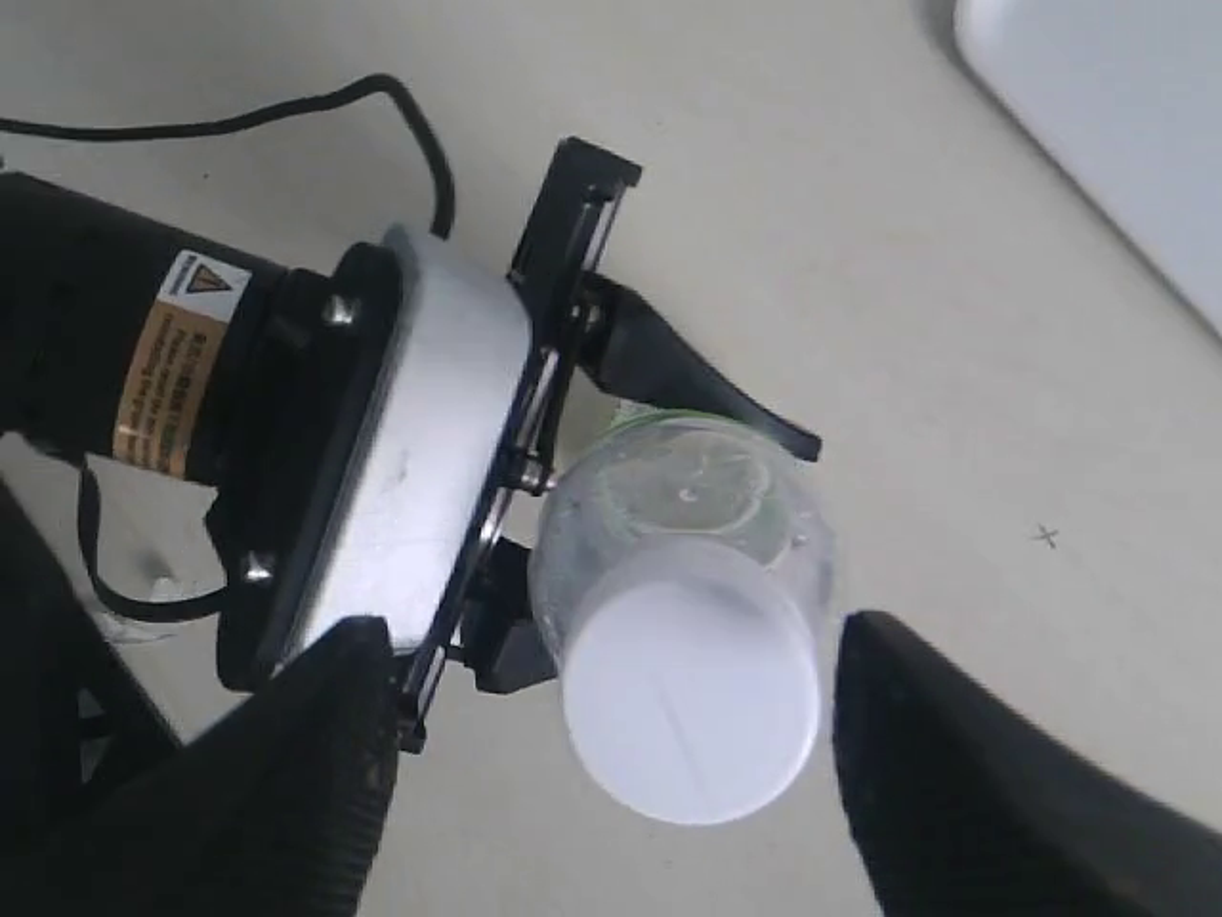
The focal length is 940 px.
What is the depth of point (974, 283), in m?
0.356
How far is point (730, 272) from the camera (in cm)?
37.2
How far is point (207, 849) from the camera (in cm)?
6.9
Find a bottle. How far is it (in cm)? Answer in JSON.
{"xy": [680, 562], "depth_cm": 14.5}
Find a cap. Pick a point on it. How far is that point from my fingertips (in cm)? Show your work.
Where the fingertips would meet: pixel (620, 685), depth ≈ 12.0 cm
Cap: pixel (690, 673), depth ≈ 13.8 cm
Forward = object depth − fingertip depth = 13.8 − 12.0 = 1.8 cm
Right of the fingertips ≈ 1.0 cm
Down from the fingertips ≈ 0.3 cm
Total distance = √(forward² + right² + down²) = √(1.8² + 1.0² + 0.3²) = 2.1 cm
